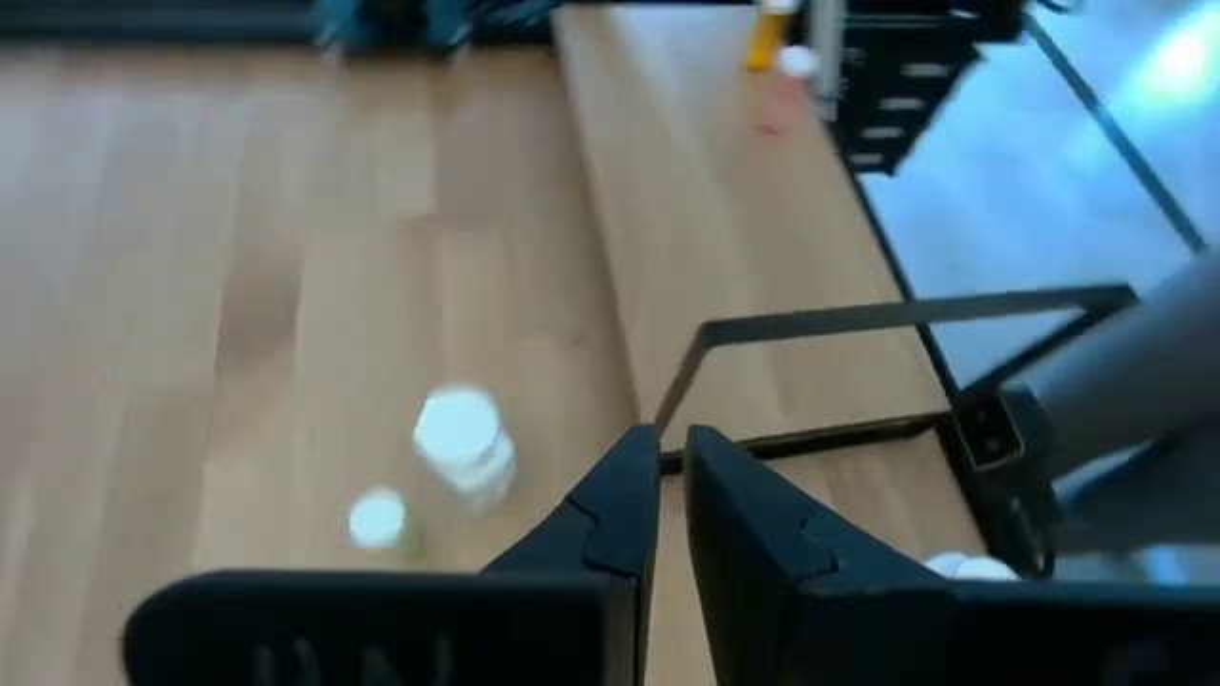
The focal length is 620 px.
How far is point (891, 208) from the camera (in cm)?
165.0
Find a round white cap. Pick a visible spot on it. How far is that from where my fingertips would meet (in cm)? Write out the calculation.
Where the fingertips would meet: at (672, 455), depth ≈ 11.0 cm
Round white cap: at (378, 511), depth ≈ 30.3 cm
Forward = object depth - fingertip depth = 30.3 - 11.0 = 19.3 cm
Right of the fingertips ≈ -12.7 cm
Down from the fingertips ≈ 6.2 cm
Distance = √(forward² + right² + down²) = √(19.3² + (-12.7)² + 6.2²) = 23.9 cm
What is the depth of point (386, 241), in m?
0.450
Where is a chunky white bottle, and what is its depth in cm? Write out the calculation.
Location: (464, 444)
Edge pixels: (427, 463), (504, 430)
Apparent span = √((504 - 427)² + (463 - 430)²) = 84 px
Real span ≈ 4.1 cm
Distance from the camera = focal length · real span / apparent span = 620 · 4.1 / 84 = 30.3 cm
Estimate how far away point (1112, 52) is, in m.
2.184
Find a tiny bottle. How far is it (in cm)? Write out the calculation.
Location: (786, 94)
Edge pixels: (778, 133), (799, 46)
Apparent span = √((799 - 778)² + (133 - 46)²) = 89 px
Real span ≈ 6.7 cm
Distance from the camera = focal length · real span / apparent span = 620 · 6.7 / 89 = 46.7 cm
